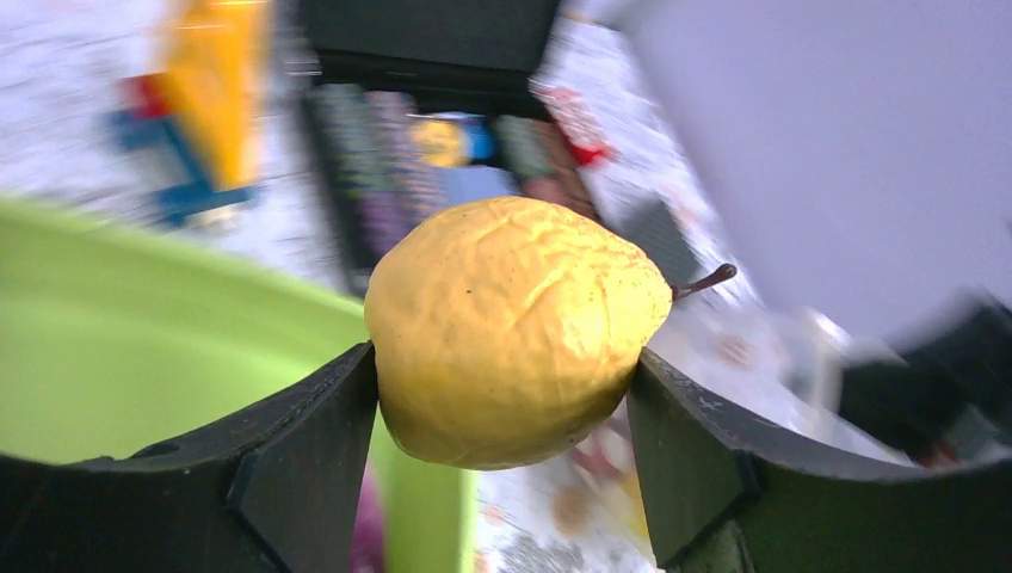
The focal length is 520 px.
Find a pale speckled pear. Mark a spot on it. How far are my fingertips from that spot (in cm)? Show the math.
Where the fingertips would meet: at (501, 356), depth ≈ 14.9 cm
Pale speckled pear: at (518, 301), depth ≈ 11.3 cm
Forward = object depth − fingertip depth = 11.3 − 14.9 = -3.6 cm
Right of the fingertips ≈ 0.4 cm
Down from the fingertips ≈ -1.7 cm
Distance = √(forward² + right² + down²) = √((-3.6)² + 0.4² + (-1.7)²) = 4.0 cm
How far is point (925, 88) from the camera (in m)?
0.607
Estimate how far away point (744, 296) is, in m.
0.749
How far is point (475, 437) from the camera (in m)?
0.117
